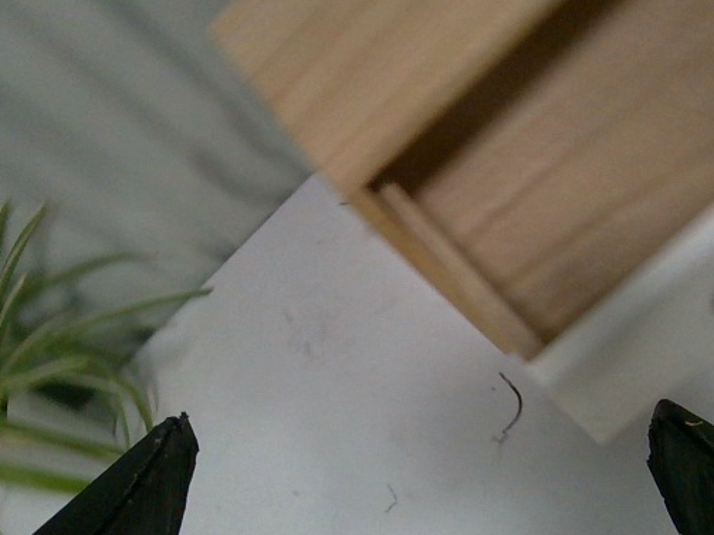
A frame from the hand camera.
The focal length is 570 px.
The point at <412, 317> is at a depth of 477 mm.
Of the point at <601, 65> and the point at <422, 419>, the shallower in depth is the point at <601, 65>.
The point at <484, 305> and the point at <171, 483> are 155 mm apart.
Checking the point at <484, 305> against the point at <171, 483>, the farther from the camera turns out to be the point at <484, 305>.
The straight-line distance between the point at <645, 70> and the point at <601, 65> is 23 mm.
